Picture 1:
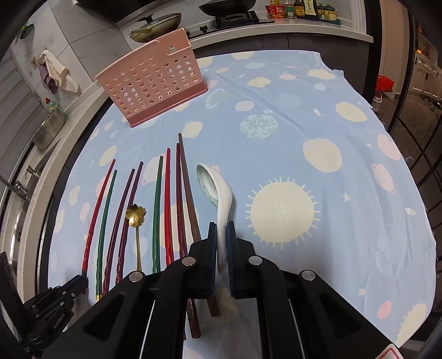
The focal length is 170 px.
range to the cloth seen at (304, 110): 21.2 centimetres
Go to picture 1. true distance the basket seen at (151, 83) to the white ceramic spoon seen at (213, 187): 24.7 centimetres
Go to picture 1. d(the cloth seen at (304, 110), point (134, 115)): 31.5 centimetres
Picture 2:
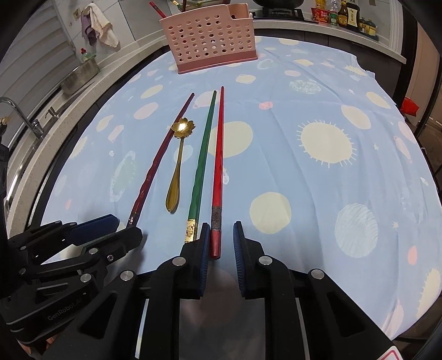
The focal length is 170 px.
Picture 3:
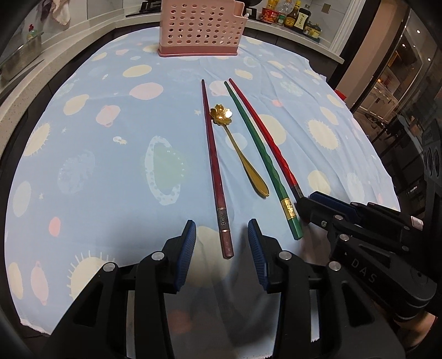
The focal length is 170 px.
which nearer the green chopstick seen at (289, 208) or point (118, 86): The green chopstick seen at (289, 208)
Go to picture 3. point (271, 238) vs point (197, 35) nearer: Point (271, 238)
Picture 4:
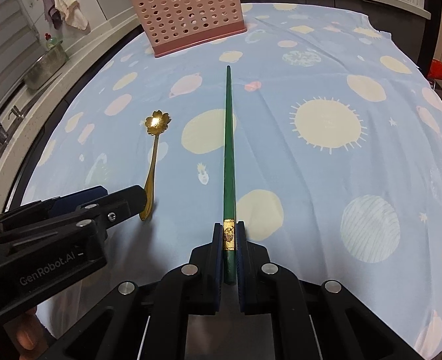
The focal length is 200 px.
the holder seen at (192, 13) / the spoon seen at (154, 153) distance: 27.5 centimetres
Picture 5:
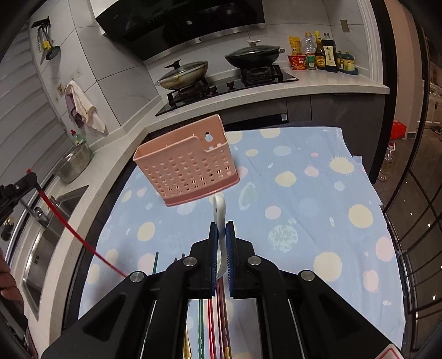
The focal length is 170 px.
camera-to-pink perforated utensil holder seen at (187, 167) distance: 33.0 centimetres
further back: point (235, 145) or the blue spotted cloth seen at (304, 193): Point (235, 145)
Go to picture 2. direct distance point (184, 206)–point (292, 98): 19.5 centimetres
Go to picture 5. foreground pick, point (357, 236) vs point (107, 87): Point (357, 236)
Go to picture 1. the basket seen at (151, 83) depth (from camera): 25.5 centimetres
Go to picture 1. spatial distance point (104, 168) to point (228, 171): 24.6 centimetres
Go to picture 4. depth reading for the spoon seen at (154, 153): 18.5 centimetres
